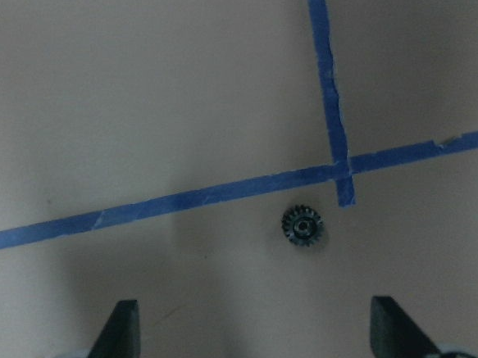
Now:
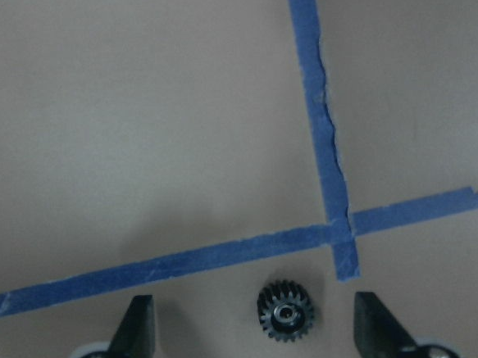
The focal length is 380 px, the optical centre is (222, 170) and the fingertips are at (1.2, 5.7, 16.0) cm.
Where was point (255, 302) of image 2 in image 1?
[281, 220]
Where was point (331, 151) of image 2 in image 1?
[336, 112]
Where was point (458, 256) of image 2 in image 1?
[425, 190]
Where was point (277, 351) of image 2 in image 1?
[297, 253]
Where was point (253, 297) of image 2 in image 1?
[279, 216]
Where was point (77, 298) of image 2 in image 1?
[153, 216]
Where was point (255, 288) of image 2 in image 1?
[281, 210]
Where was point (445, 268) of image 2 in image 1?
[416, 199]
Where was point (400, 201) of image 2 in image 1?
[384, 149]
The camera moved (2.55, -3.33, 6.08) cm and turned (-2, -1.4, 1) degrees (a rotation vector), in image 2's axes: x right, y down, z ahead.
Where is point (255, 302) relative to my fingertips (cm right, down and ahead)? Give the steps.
In image 1: (281, 220)
Lens distortion: small
With the camera's turn undone = (281, 220) rotated by (2, 1.4, -1) degrees = (291, 206)
Parallax in y = 206 − 302 = -96 px
Pixels from centre = 206 − 170 = 36 px
Depth = (focal length × move down − pixels from centre × move ahead) ÷ parallax = (380 × (-3.33) − 36 × 6.08) ÷ (-96) = (-1265.4 − 218.88) ÷ (-96) = -1484.28 ÷ (-96) = 15.5 cm
Right of the camera = (x − centre x) × depth ÷ focal length = (255 − 222) × 15.5 ÷ 380 = 1.3 cm
Down from the camera = (y − centre y) × depth ÷ focal length = (302 − 170) × 15.5 ÷ 380 = 5.4 cm
Offset = (right, down, depth) − fingertips = (1.3, 5.4, 15.5) − (1.2, 5.7, 16.0) = (0.1, -0.3, -0.5) cm
Would the fingertips close on that exact spot? yes
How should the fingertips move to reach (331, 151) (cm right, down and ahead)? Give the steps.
In image 1: (336, 112)
Lens distortion: small
With the camera's turn undone = (336, 112) rotated by (2, 1.4, -1) degrees = (346, 96)
Parallax in y = 96 − 151 = -55 px
Pixels from centre = 96 − 170 = -74 px
Depth = (focal length × move down − pixels from centre × move ahead) ÷ parallax = (380 × (-3.33) − (-74) × 6.08) ÷ (-55) = (-1265.4 − (-449.92)) ÷ (-55) = -815.48 ÷ (-55) = 14.8 cm
Right of the camera = (x − centre x) × depth ÷ focal length = (331 − 222) × 14.8 ÷ 380 = 4.2 cm
Down from the camera = (y − centre y) × depth ÷ focal length = (151 − 170) × 14.8 ÷ 380 = -0.7 cm
Offset = (right, down, depth) − fingertips = (4.2, -0.7, 14.8) − (1.2, 5.7, 16.0) = (3.0, -6.4, -1.2) cm
Would the fingertips close on that exact spot? no
